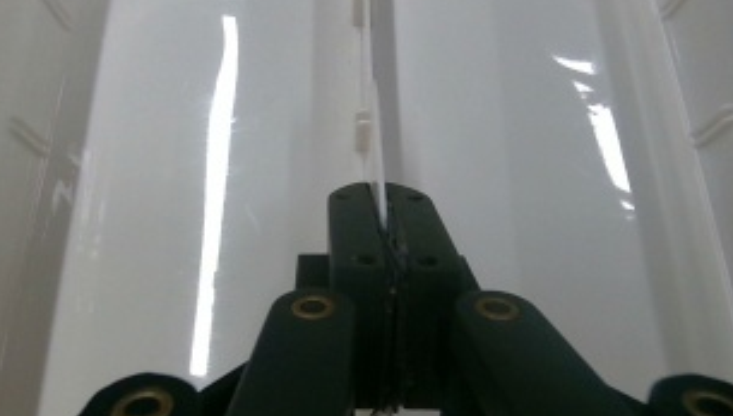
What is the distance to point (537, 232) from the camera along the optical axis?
0.211m

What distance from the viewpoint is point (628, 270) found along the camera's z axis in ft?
0.675

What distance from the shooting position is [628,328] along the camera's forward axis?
0.649 feet

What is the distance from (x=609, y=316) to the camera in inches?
7.85

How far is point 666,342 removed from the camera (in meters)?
0.196

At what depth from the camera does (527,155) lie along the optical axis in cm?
22.2

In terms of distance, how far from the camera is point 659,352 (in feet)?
0.640

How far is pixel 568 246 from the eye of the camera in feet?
0.685

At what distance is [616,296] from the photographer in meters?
0.202
